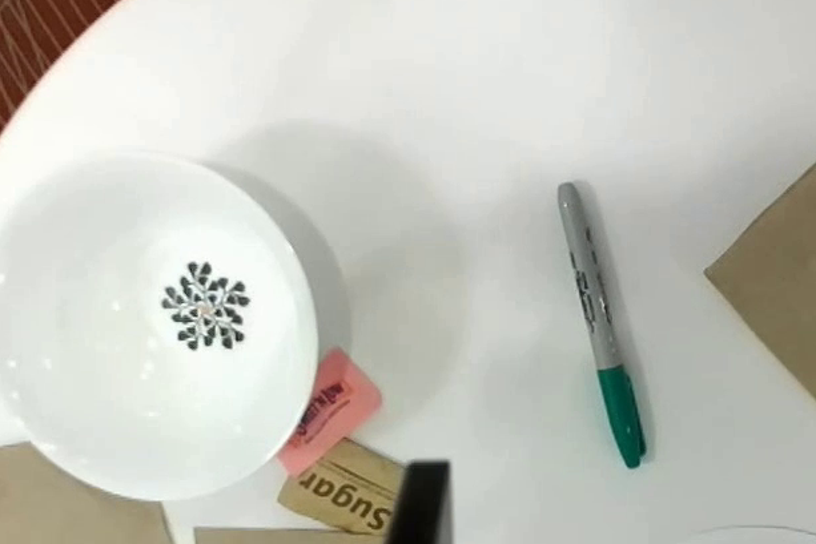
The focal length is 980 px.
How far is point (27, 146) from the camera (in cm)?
46.3
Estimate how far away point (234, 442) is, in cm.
44.4
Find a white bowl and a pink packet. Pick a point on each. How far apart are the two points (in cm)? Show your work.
White bowl: pixel (156, 406), depth ≈ 47.0 cm
Pink packet: pixel (345, 395), depth ≈ 47.2 cm
Offset in the image plane ≈ 9.1 cm
Depth offset = 47.2 - 47.0 = 0.2 cm
Straight-line distance = √(offset in the image plane² + depth offset²) = √(9.1² + 0.2²) = 9.1 cm
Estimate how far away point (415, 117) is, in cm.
44.4
